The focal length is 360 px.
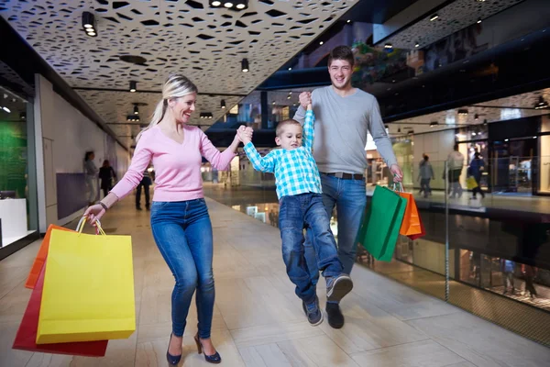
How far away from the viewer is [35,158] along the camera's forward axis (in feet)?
21.5

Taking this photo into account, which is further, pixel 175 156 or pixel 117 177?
pixel 117 177

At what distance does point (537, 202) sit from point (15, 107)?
8495mm

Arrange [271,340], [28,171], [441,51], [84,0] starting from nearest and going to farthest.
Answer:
[271,340] → [84,0] → [28,171] → [441,51]

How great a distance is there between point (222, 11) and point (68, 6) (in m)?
1.78

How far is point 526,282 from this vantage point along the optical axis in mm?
6629

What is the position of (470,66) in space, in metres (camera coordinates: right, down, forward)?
(5.78, -3.45, 10.70)

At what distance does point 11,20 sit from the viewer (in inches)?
178

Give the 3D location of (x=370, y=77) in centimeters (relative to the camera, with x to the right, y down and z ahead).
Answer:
(371, -410, 1402)

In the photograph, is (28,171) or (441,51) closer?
(28,171)

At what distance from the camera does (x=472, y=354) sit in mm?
2090

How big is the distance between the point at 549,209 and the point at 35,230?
27.3ft

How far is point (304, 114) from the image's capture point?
2.54 metres

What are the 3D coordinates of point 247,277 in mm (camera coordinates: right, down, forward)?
(-284, 987, 3805)

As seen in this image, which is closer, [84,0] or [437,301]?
[437,301]

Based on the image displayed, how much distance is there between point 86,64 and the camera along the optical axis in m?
6.48

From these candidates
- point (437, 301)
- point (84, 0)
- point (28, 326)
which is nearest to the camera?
point (28, 326)

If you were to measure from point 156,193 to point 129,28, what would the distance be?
3.95m

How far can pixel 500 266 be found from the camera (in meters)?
7.65

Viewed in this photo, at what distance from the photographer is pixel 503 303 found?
371 cm

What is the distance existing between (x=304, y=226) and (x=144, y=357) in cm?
123

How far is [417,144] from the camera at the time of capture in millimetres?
22734

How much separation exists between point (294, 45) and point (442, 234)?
362 cm
